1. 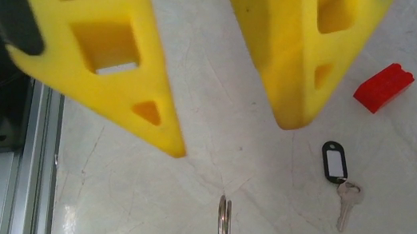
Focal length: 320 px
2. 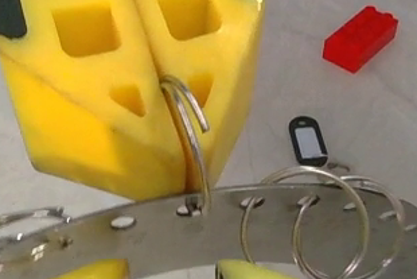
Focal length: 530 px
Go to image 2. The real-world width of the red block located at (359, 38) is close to 3.6 cm.
